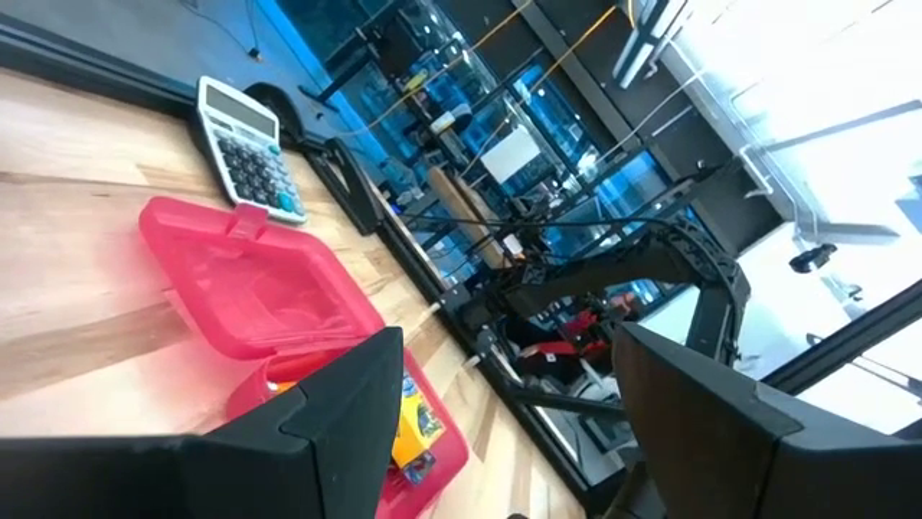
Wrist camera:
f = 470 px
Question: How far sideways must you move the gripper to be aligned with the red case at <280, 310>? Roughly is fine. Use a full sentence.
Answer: The lateral shift required before the jaws line up with the red case at <280, 310> is 0.17m left.

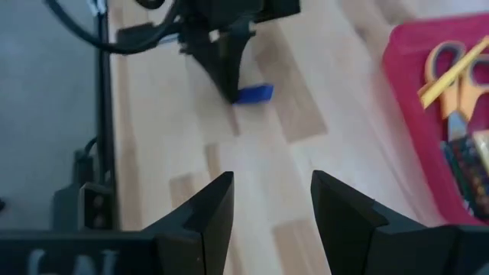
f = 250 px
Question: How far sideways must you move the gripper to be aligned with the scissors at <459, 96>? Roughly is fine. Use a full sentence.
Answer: The lateral shift required before the jaws line up with the scissors at <459, 96> is 0.22m right.

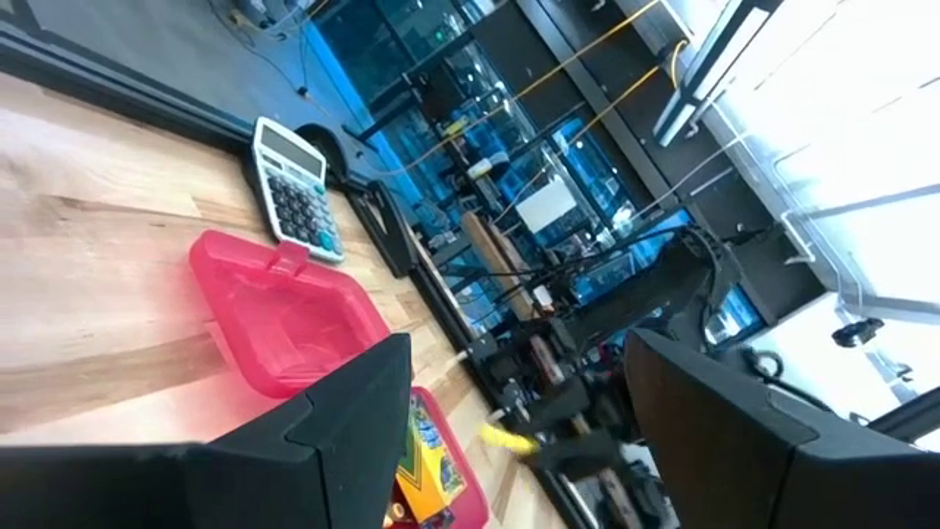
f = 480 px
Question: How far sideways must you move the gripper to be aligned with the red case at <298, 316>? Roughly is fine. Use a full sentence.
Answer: The lateral shift required before the jaws line up with the red case at <298, 316> is 0.17m left.

